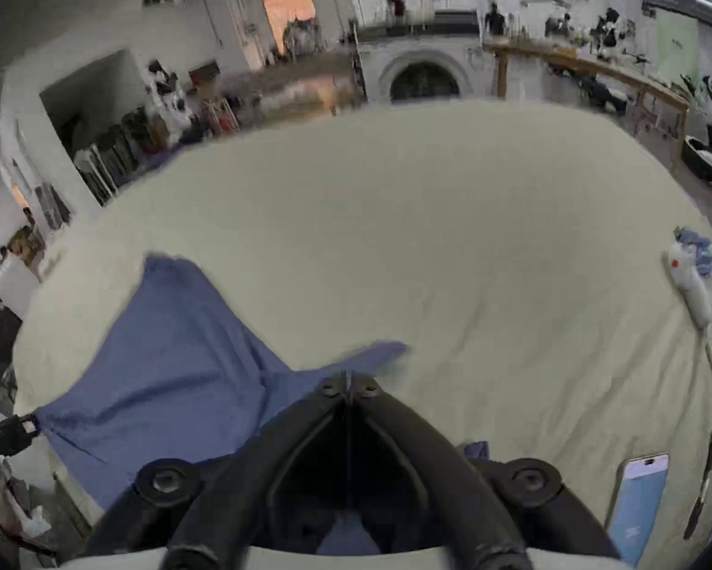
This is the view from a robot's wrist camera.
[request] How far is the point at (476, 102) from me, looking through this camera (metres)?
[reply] 0.619
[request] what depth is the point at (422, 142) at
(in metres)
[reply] 0.487
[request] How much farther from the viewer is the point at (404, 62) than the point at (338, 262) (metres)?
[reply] 0.582
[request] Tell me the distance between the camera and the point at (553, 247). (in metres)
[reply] 0.270
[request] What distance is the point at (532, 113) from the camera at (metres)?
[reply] 0.527
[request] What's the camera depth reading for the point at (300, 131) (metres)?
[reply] 0.686
